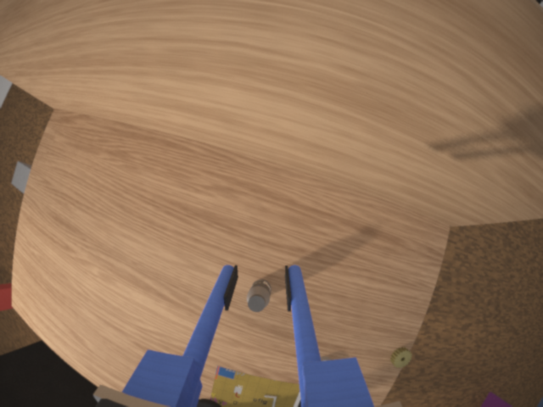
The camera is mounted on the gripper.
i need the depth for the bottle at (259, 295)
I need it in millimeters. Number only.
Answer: 393
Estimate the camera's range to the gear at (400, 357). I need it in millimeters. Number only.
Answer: 445
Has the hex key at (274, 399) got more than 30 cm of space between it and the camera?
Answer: Yep.
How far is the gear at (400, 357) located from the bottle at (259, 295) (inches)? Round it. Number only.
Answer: 16
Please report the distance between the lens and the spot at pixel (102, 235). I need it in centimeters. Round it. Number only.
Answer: 53
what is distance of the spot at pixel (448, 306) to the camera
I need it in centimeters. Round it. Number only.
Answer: 126
